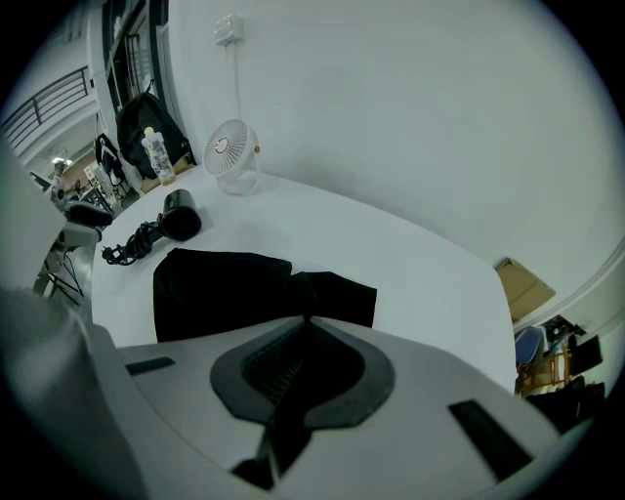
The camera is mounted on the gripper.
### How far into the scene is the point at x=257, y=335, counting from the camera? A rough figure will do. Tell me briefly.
76 millimetres, roughly.

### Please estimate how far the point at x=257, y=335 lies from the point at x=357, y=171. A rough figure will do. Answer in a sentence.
My estimate is 440 millimetres.

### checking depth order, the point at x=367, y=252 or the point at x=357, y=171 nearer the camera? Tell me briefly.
Looks like the point at x=367, y=252.

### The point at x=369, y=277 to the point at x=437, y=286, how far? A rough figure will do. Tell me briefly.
Roughly 125 millimetres in a straight line.

